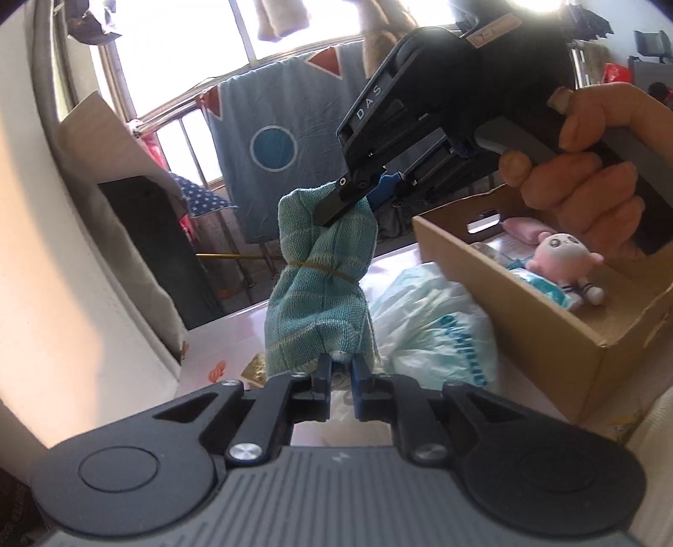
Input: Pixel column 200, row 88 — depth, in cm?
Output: About 124.4 cm.
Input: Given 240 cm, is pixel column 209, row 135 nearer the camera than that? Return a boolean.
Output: True
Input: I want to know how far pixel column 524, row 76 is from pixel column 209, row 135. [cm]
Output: About 155.3 cm.
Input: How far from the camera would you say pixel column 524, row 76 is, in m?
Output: About 0.107 m.
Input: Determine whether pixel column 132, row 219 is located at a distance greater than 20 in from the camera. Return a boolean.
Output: True
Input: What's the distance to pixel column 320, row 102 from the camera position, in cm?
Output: About 129.1 cm.
